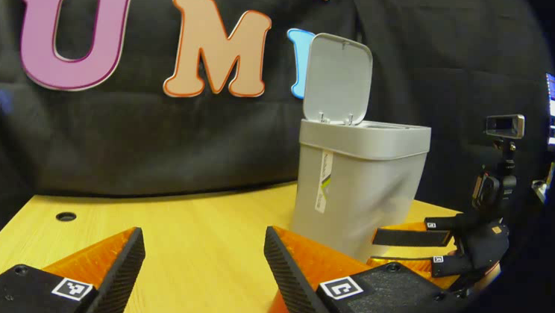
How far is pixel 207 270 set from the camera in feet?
1.18

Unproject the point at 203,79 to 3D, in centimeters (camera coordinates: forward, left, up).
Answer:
(52.3, 17.1, 20.9)

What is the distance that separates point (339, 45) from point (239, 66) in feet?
0.94

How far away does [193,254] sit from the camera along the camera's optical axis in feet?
1.30

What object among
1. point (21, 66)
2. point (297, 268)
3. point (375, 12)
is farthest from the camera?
point (375, 12)

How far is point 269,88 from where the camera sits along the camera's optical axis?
670mm

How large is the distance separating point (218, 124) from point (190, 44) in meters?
0.24

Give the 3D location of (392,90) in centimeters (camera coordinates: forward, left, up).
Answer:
(98.1, -55.1, 30.8)

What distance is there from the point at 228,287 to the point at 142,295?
0.13 m

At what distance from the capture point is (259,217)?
1.929 ft

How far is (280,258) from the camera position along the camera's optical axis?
0.12 m

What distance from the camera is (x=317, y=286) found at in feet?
0.29

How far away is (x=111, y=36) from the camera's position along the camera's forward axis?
0.34 m

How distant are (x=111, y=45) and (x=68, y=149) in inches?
11.36

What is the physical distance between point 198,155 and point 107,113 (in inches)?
10.23

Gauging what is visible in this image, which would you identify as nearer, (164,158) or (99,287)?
(99,287)

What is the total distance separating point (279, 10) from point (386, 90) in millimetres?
638

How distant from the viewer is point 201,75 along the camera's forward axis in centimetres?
51.5

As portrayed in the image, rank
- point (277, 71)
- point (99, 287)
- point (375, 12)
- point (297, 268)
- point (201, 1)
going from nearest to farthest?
point (99, 287) < point (297, 268) < point (201, 1) < point (277, 71) < point (375, 12)

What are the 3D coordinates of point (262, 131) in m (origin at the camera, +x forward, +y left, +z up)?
(0.687, 0.043, 0.080)

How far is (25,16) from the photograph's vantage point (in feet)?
0.61

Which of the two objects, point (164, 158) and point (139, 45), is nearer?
point (139, 45)

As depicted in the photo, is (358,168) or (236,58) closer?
(358,168)
